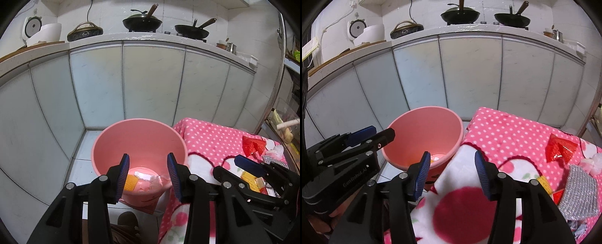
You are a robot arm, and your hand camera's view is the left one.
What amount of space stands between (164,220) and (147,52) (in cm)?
77.8

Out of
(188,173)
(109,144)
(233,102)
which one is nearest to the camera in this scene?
(188,173)

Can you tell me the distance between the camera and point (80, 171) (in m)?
0.654

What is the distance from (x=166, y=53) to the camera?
1.986 feet

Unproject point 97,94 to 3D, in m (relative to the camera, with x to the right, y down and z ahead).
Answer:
(-0.369, -0.232, 0.744)

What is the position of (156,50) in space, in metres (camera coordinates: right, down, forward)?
(0.042, -0.466, 0.590)

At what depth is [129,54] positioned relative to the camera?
59.8 cm

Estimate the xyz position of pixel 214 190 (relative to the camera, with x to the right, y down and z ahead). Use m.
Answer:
(0.048, 0.046, 0.065)

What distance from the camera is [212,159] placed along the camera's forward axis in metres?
0.243

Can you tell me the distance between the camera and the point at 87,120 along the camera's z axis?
87.4 centimetres

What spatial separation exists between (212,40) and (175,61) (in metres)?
0.860

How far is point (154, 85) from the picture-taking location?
74.1 cm

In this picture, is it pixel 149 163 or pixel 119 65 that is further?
pixel 119 65

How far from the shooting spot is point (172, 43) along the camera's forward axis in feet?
1.841

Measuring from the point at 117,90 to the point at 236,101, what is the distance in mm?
1051

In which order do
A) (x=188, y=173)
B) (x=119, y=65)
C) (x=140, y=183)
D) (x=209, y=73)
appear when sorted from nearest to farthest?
(x=188, y=173), (x=140, y=183), (x=119, y=65), (x=209, y=73)

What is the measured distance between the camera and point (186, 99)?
0.825 metres

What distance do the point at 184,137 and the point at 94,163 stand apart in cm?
23.5

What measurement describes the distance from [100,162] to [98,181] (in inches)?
7.95

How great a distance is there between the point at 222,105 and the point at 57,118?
4.109ft

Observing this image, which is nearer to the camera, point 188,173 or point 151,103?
point 188,173

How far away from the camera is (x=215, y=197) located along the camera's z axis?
6.2 cm

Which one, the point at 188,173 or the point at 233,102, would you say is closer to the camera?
the point at 188,173
